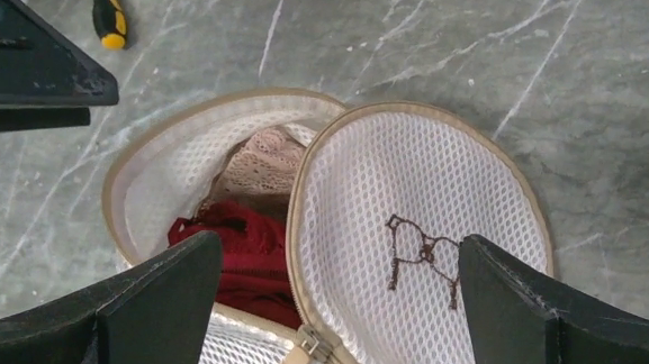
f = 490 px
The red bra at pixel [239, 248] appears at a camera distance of 220 millimetres.
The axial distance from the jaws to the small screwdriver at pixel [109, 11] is 296 millimetres.
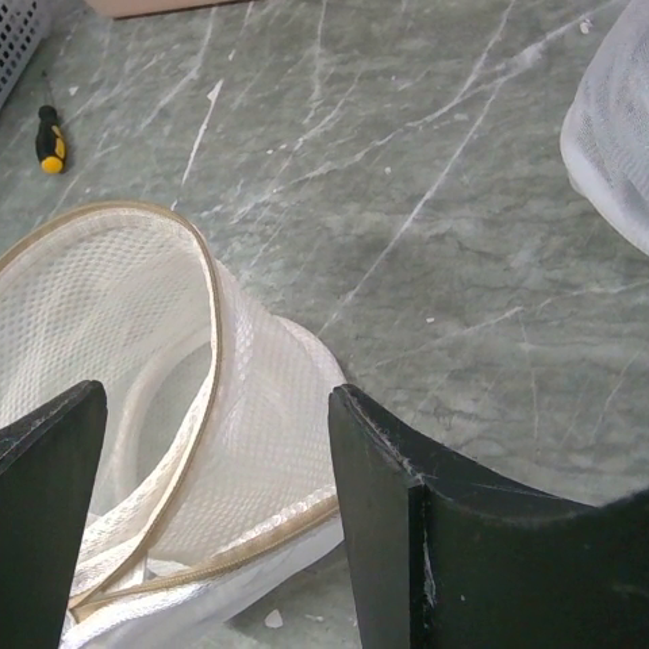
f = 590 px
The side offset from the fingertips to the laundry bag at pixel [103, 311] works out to 69 millimetres left.
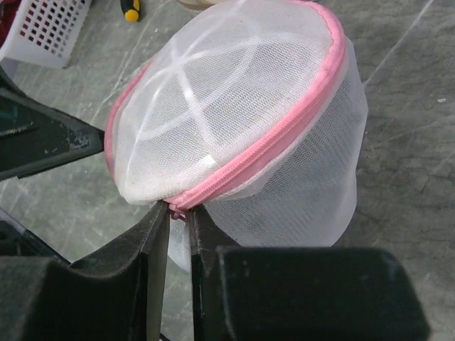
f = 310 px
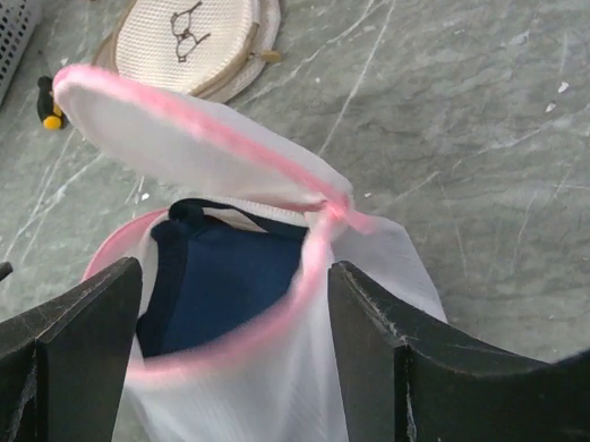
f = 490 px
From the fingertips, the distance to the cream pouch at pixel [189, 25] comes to 350 millimetres.
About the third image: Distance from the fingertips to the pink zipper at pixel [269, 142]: 55 millimetres.
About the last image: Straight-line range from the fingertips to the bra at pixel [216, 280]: 132 millimetres.
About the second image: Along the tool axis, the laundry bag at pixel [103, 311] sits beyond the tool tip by 128 millimetres.
